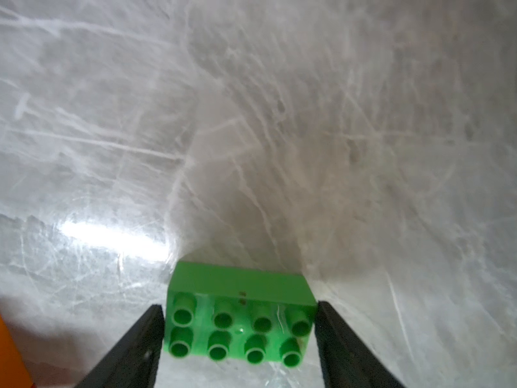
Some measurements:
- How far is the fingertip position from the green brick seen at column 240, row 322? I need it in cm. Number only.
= 0.4
